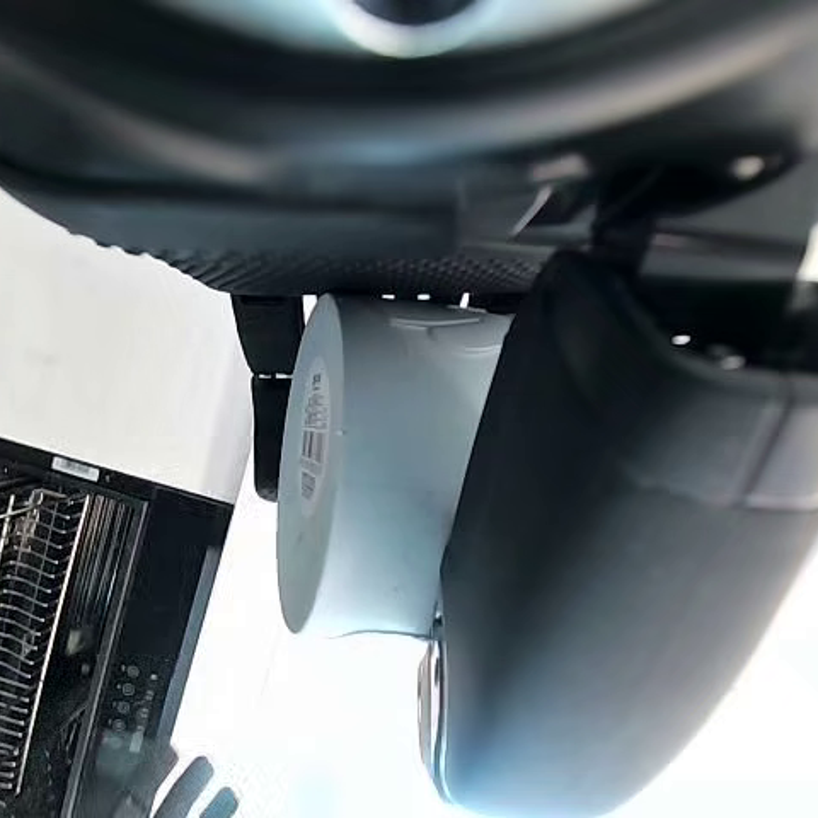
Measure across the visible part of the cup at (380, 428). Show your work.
Physical span: about 5.9 cm
Edge pixels: (329, 636), (412, 302)
Span in pixels = sqrt((412 - 329)^2 + (636 - 302)^2) = 344 px
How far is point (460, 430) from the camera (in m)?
0.075
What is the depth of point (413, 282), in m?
0.089
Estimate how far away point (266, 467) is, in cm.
14.3
